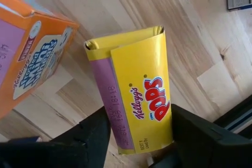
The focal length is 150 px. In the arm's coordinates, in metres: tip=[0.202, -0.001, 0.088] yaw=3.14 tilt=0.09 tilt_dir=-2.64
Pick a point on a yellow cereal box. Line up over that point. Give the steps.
Yellow cereal box: pixel (138, 93)
Where the gripper would land: (142, 110)
Offset right in the image ≈ -0.007 m
Offset up in the image ≈ 0.023 m
Image right, in the arm's axes = (cos(yaw), sin(yaw)) = (cos(3.14), sin(3.14)) = (-1.000, 0.002)
Image up, in the arm's axes = (-sin(yaw), cos(yaw)) = (-0.002, -1.000)
Move = offset right × image right + offset up × image up = -0.007 × (-1.000, 0.002) + 0.023 × (-0.002, -1.000) = (0.007, -0.023) m
Goal = tip + move = (0.202, -0.001) + (0.007, -0.023) = (0.209, -0.024) m
Distance to move = √(0.007² + (-0.023)²) = 0.024 m
Lined up already (within 0.02 m)? 0.024 ≥ 0.02, so no
